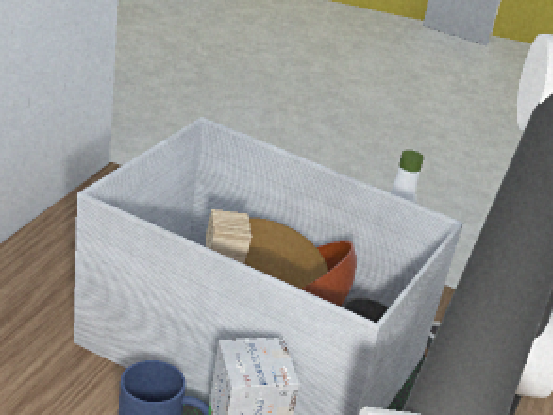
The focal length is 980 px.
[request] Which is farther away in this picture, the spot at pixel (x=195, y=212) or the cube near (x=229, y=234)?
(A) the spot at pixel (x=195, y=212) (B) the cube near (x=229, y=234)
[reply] A
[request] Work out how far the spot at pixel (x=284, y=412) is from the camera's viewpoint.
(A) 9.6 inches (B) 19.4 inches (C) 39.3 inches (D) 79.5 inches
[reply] C
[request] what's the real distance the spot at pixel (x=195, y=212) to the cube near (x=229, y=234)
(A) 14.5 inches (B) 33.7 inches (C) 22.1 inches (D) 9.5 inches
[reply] D
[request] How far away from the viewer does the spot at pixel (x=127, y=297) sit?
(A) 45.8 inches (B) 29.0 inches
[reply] A
